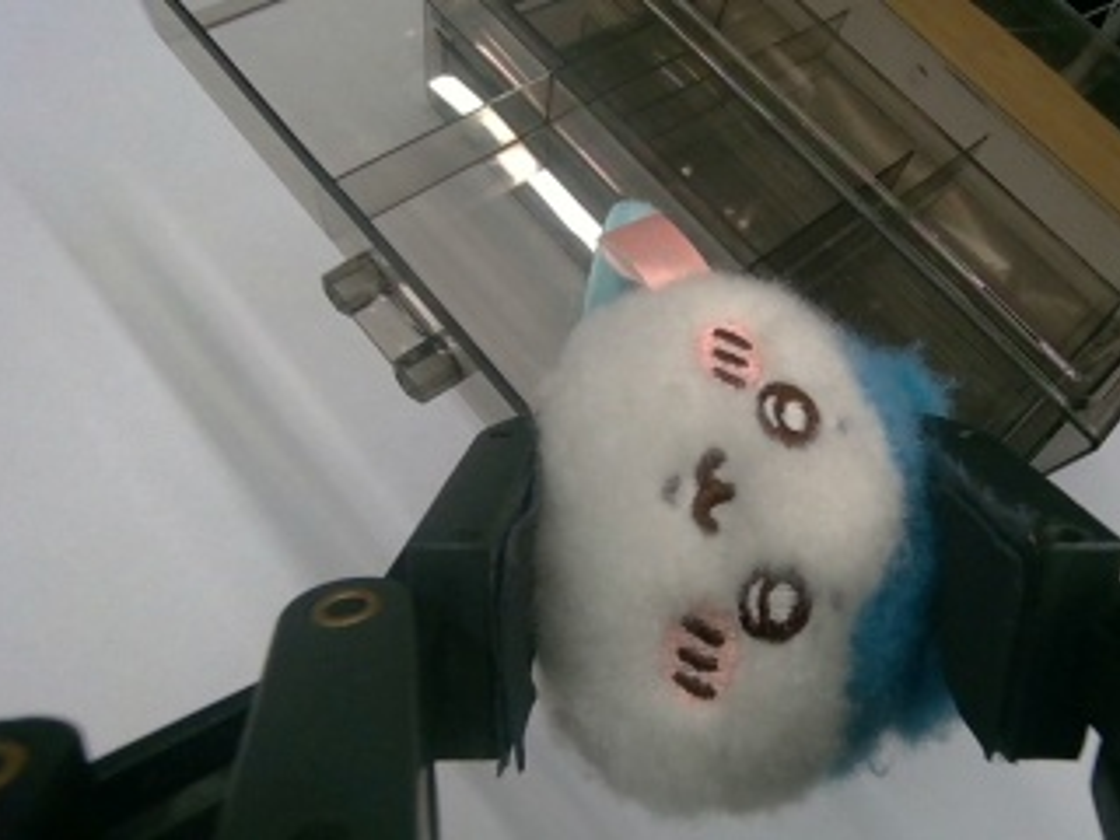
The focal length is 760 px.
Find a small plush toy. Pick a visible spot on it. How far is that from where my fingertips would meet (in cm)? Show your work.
Where the fingertips would meet: at (724, 464), depth ≈ 11.2 cm
Small plush toy: at (733, 561), depth ≈ 6.6 cm
Forward = object depth - fingertip depth = 6.6 - 11.2 = -4.6 cm
Right of the fingertips ≈ -0.3 cm
Down from the fingertips ≈ 0.6 cm
Distance = sqrt(forward^2 + right^2 + down^2) = sqrt((-4.6)^2 + (-0.3)^2 + 0.6^2) = 4.6 cm
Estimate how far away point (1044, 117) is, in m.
0.25
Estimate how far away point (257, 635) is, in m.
0.20
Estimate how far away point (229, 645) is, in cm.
19.4
